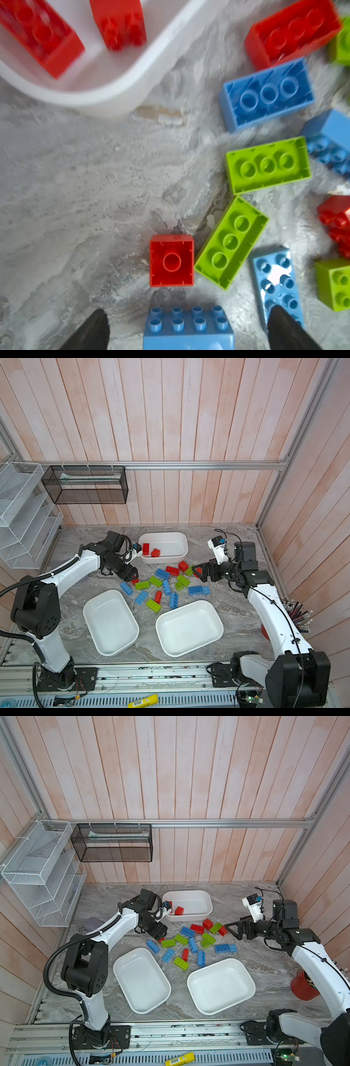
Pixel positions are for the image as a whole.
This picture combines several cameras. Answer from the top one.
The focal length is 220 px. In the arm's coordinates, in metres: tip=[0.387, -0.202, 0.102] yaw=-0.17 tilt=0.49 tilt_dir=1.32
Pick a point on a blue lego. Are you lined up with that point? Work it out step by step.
Blue lego: pixel (188, 345)
Spot straight below the gripper: (180, 270)
Error right in the picture ~ 0.005 m
Error up in the picture ~ -0.046 m
Picture right, in the arm's axes = (cos(yaw), sin(yaw)) = (cos(-0.17), sin(-0.17)) = (0.986, -0.169)
Picture up, in the arm's axes = (-sin(yaw), cos(yaw)) = (0.169, 0.986)
Move = error right * picture right + error up * picture up = 0.005 * (0.986, -0.169) + (-0.046) * (0.169, 0.986) = (-0.003, -0.046) m
New position = tip + move = (0.387, -0.202) + (-0.003, -0.046) = (0.384, -0.248) m
Distance to move = sqrt((-0.003)**2 + (-0.046)**2) = 0.046 m
Lined up (within 0.02 m)? 0.046 >= 0.02, so no
